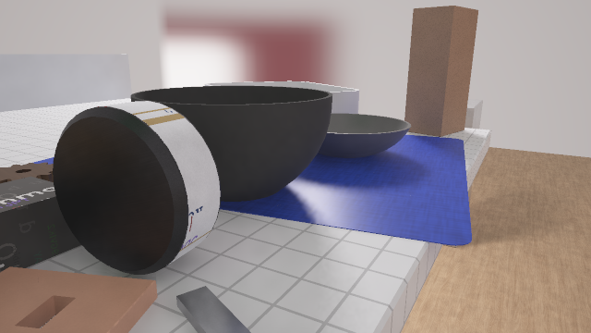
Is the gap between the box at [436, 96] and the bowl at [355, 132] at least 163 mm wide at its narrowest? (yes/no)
No
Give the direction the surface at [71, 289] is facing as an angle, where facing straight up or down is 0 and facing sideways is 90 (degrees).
0
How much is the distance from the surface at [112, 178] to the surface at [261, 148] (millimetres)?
100
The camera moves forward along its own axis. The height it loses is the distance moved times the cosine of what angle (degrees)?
75
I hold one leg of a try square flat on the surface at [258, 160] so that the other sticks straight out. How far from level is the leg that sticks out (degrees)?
24
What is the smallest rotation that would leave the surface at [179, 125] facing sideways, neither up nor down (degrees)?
52
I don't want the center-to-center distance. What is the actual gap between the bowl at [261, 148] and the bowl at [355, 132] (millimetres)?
28
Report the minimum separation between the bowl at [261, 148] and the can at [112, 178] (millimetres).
36
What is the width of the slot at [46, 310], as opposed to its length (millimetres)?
11
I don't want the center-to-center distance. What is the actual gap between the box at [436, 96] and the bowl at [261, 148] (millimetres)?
257
